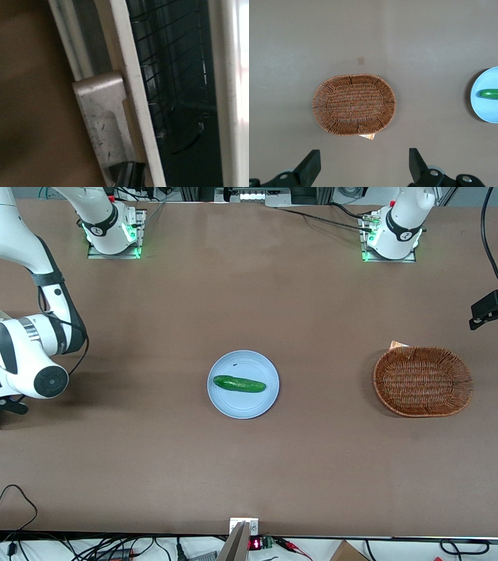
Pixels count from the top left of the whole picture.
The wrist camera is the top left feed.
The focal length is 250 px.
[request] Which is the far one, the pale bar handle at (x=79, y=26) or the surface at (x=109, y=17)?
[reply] The pale bar handle at (x=79, y=26)
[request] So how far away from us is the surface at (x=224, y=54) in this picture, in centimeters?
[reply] Around 16.6 cm
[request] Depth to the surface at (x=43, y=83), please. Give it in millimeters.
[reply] Around 295 mm
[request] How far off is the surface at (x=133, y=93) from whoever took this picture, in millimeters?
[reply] Around 168 mm
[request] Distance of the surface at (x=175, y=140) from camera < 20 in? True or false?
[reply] True
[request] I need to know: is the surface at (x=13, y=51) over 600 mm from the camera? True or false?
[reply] False
